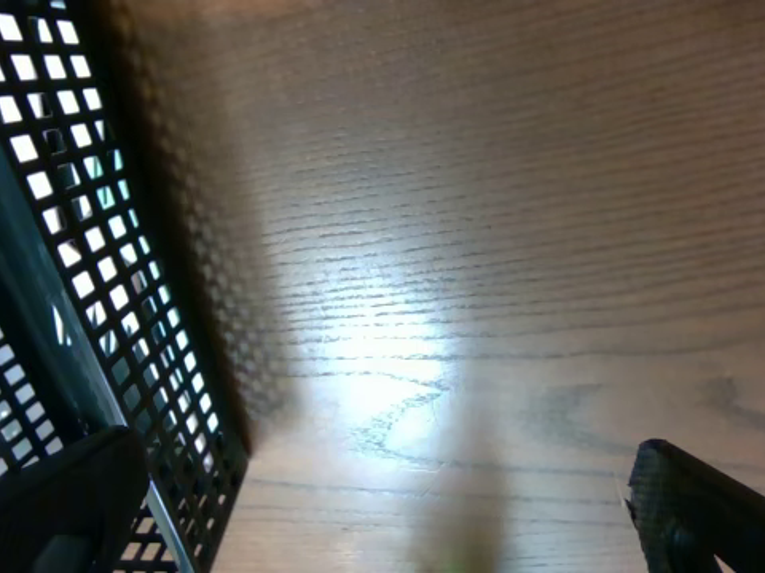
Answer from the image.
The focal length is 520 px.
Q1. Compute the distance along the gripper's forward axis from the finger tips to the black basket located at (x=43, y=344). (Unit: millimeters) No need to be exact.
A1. about 169 millimeters

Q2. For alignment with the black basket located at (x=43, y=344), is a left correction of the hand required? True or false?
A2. true

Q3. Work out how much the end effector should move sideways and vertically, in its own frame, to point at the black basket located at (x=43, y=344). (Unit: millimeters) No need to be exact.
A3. left by 188 millimeters, down by 76 millimeters

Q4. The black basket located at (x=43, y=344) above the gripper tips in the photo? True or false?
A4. true

